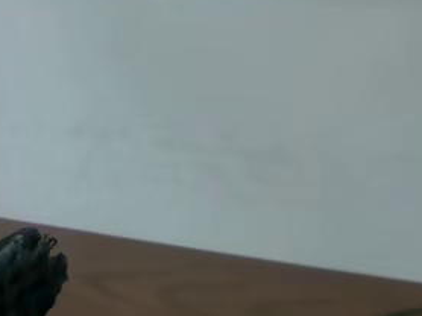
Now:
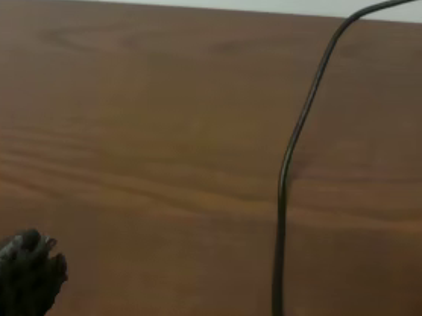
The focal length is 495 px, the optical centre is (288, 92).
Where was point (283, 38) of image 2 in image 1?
[317, 300]
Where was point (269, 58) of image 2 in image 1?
out of view
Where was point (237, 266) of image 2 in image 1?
out of view
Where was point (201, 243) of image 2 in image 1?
out of view
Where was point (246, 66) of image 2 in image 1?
out of view
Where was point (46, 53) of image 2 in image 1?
[89, 301]
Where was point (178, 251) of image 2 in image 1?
out of view
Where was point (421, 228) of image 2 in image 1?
out of view
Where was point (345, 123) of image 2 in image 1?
out of view
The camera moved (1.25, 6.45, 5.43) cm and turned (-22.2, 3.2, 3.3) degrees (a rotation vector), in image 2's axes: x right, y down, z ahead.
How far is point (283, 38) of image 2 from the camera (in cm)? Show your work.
Match in image 1: (317, 300)
Lens distortion: small
With the camera's turn undone = (317, 300) rotated by (22.2, -3.2, -3.3) degrees = (294, 96)
Parallax in y = 96 - 38 = 58 px
Pixels from centre = 96 - 92 = 4 px
Depth = (focal length * move down - pixels from centre * move ahead) / parallax = (495 * 6.45 - 4 * 5.43) / 58 = (3192.75 - 21.72) / 58 = 3171.03 / 58 = 54.7 cm
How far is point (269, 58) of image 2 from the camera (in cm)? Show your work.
Match in image 1: out of view, so can't triangulate
Depth by eye: about 49.9 cm
